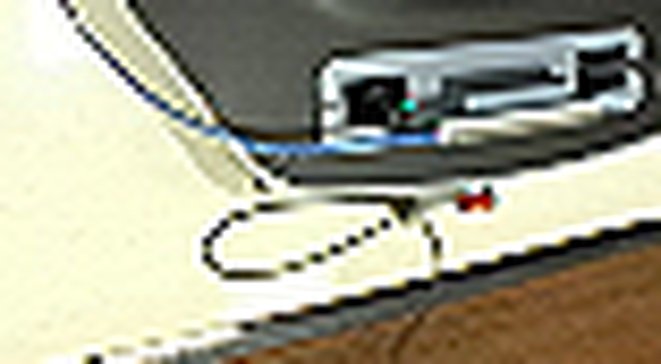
**Question:** In terms of distance from the camera, by what margin does point x=419, y=325 exceed point x=394, y=182?
(A) 512 mm
(B) 853 mm
**Answer:** A

**Question:** I need the actual distance from point x=394, y=182 to point x=317, y=38, not the on-screen one.
(A) 204 mm
(B) 99 mm
(C) 48 mm
(D) 23 mm
**Answer:** B

**Question:** Does the camera see point x=563, y=29 at a greater distance than point x=309, y=351?
(A) Yes
(B) No
**Answer:** B

**Question:** Need depth of point x=614, y=114 from the camera.
(A) 903 mm
(B) 493 mm
**Answer:** B

**Question:** What's the distance from my viewpoint to point x=46, y=105?
(A) 722 mm
(B) 345 mm
(C) 165 mm
(D) 1510 mm
**Answer:** A

**Question:** How far apart are point x=309, y=351 and point x=46, y=105 in real space, point to point?
(A) 121 mm
(B) 414 mm
(C) 275 mm
(D) 183 mm
**Answer:** B

**Question:** Q: distance between point x=563, y=29 and point x=419, y=325?
(A) 369 mm
(B) 571 mm
**Answer:** B

**Question:** What's the z-distance of point x=317, y=38 from the camera?
(A) 1970 mm
(B) 190 mm
(C) 903 mm
(D) 414 mm
**Answer:** D

